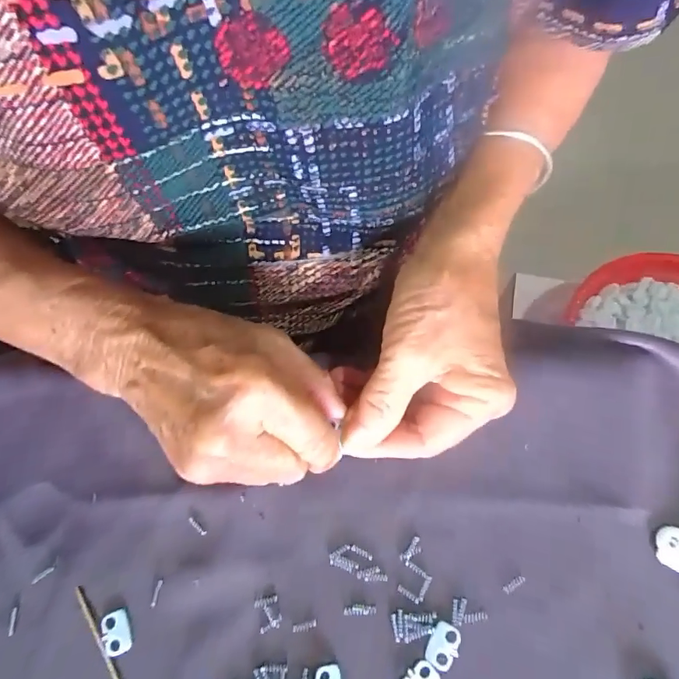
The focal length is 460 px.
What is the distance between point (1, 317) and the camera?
216mm

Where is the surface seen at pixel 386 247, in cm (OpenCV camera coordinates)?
(2.6, -5.2, 25.9)

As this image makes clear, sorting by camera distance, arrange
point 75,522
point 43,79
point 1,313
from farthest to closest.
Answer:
point 75,522 → point 1,313 → point 43,79

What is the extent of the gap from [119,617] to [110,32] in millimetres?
247

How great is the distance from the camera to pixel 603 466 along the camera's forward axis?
0.794ft

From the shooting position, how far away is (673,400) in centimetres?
25.3

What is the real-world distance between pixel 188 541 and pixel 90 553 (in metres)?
0.050

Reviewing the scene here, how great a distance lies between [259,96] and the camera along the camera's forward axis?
180 mm

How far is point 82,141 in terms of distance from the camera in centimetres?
17.6

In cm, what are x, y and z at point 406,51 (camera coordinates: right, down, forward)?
(2.4, -10.4, 16.8)

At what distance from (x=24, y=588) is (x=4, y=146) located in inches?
8.21

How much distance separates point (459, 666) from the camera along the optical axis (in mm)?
211

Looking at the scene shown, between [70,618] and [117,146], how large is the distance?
0.737 feet

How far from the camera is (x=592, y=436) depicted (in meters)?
0.250

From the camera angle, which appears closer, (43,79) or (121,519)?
(43,79)

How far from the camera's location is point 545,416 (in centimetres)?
25.6

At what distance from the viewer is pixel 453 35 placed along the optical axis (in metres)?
0.182

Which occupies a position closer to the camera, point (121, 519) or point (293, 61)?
point (293, 61)

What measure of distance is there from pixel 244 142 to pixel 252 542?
0.191 metres

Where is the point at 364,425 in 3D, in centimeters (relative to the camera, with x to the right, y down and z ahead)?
(1.1, 4.0, 21.2)

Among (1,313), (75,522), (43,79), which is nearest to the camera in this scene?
(43,79)

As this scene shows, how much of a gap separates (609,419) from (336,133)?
0.207m
